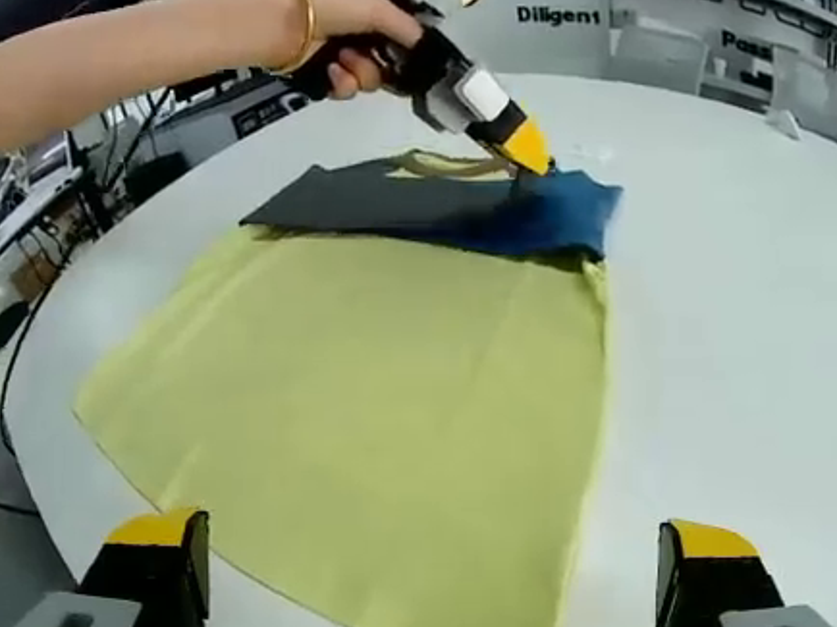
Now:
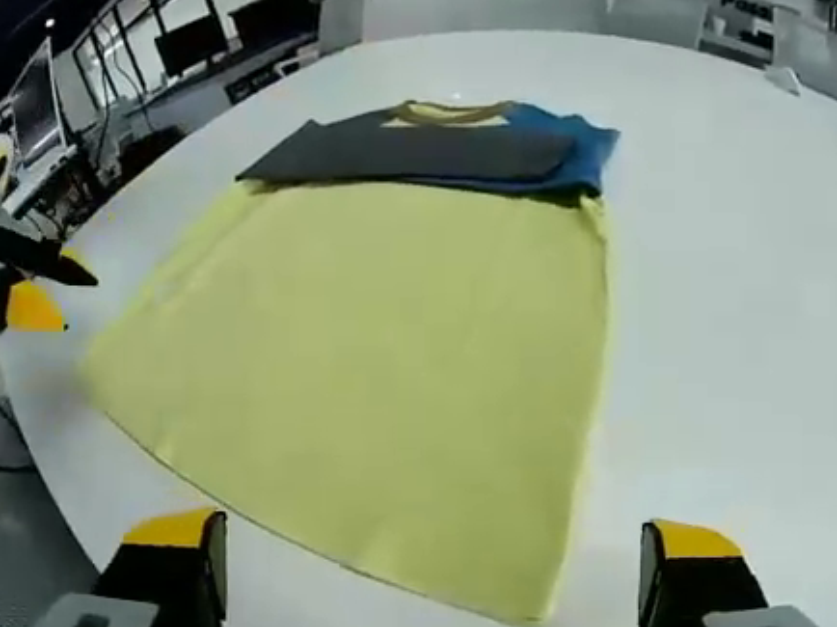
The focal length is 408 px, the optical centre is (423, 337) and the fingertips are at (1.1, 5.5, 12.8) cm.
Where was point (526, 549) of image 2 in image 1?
[519, 613]
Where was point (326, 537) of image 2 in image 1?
[324, 596]
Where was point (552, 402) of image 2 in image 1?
[549, 471]
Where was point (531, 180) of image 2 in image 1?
[534, 242]
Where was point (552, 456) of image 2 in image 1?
[548, 523]
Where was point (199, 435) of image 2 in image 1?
[197, 483]
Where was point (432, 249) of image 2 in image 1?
[434, 313]
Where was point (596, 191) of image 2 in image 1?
[598, 256]
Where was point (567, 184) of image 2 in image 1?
[570, 247]
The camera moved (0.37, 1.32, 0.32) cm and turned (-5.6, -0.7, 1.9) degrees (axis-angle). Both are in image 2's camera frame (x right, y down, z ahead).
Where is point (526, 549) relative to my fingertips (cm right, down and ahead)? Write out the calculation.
Match in image 1: (519, 613)
Lens distortion: too large to triangulate
Estimated depth ≈ 13.1 cm
Right of the camera ≈ 3.8 cm
Down from the camera ≈ 7.7 cm
From the fingertips = (right, down, depth) − fingertips = (3.8, 7.7, 13.1) − (1.1, 5.5, 12.8) = (2.7, 2.2, 0.3) cm
Between the fingers? no
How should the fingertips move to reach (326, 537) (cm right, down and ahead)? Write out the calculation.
Match in image 1: (324, 596)
Lens distortion: too large to triangulate
Estimated depth ≈ 14.6 cm
Right of the camera ≈ -3.9 cm
Down from the camera ≈ 8.0 cm
From the fingertips = (right, down, depth) − fingertips = (-3.9, 8.0, 14.6) − (1.1, 5.5, 12.8) = (-5.0, 2.5, 1.8) cm
Between the fingers? no
